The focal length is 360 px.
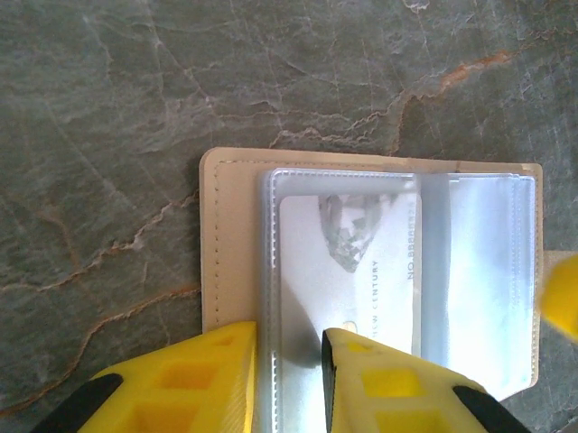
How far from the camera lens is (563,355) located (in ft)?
0.631

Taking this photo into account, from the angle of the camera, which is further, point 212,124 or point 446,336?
point 446,336

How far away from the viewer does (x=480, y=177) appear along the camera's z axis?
0.136m

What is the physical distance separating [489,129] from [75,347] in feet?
0.552

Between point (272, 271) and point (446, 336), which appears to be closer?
point (272, 271)

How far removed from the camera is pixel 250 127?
96 mm

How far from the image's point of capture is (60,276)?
7.4 centimetres

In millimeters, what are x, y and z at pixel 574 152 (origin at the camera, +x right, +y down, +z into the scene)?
(161, -36, 195)

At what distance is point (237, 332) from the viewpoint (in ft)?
0.289

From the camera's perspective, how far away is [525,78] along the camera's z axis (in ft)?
0.548

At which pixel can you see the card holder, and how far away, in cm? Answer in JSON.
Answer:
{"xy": [229, 244], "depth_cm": 8.9}

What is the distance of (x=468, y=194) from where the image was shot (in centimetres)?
13.1

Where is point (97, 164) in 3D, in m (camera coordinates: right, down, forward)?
(-0.041, -0.012, 0.077)

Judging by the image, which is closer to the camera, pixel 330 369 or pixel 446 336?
pixel 330 369

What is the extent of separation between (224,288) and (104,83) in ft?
0.179

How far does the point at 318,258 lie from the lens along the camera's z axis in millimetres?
97

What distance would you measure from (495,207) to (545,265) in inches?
2.47

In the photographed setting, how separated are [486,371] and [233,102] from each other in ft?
0.462
